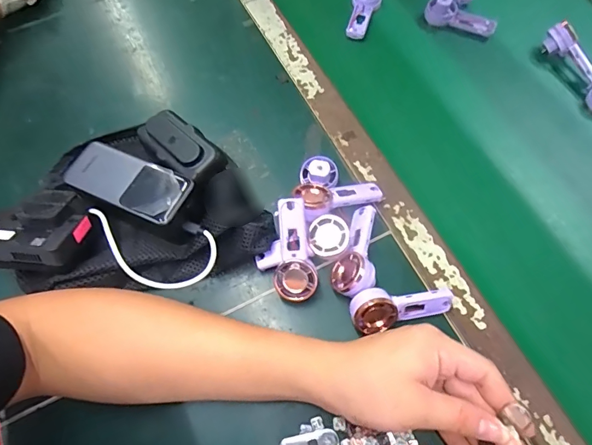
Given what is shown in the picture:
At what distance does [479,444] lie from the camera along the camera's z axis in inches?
11.84

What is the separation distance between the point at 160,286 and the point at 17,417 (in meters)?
0.166

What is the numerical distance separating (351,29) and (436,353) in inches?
16.53

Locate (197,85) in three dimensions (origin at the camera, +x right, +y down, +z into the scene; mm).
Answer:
(-121, -168, 497)

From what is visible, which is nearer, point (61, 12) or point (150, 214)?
point (150, 214)

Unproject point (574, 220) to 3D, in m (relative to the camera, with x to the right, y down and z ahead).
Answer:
(0.370, -0.003, 0.535)

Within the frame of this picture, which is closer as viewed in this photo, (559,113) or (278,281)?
(278,281)

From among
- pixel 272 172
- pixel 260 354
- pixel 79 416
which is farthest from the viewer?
pixel 272 172

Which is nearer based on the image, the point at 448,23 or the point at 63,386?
the point at 63,386

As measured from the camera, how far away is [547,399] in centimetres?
35.1

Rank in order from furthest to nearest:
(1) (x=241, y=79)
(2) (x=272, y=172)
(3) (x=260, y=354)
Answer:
(1) (x=241, y=79) → (2) (x=272, y=172) → (3) (x=260, y=354)

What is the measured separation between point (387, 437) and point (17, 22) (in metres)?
0.652

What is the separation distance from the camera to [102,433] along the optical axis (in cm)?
35.4

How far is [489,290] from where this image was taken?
594 millimetres

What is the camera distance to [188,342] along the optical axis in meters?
0.304

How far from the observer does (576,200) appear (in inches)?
20.83

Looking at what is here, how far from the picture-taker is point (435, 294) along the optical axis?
1.203ft

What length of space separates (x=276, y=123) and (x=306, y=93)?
58 millimetres

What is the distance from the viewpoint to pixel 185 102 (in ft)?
1.603

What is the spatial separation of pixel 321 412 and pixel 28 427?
0.841ft

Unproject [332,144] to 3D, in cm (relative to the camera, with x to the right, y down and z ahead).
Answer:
(4.2, -8.9, 46.5)

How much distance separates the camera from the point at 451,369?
0.973 feet

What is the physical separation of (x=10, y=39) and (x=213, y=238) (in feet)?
1.338
